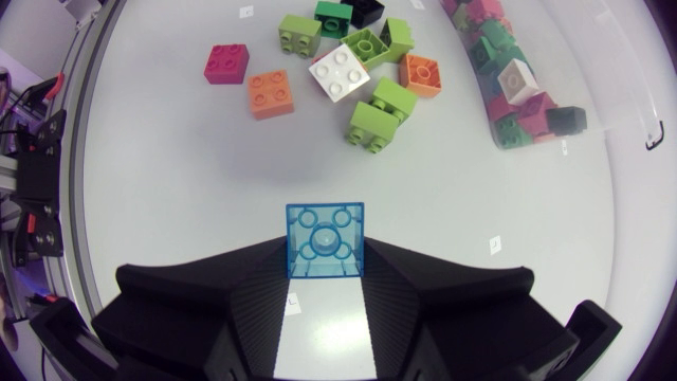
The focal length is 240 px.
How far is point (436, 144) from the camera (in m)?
0.195
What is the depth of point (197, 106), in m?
0.183
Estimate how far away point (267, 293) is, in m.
0.074
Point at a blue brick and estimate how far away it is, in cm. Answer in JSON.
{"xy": [325, 240], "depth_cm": 10.3}
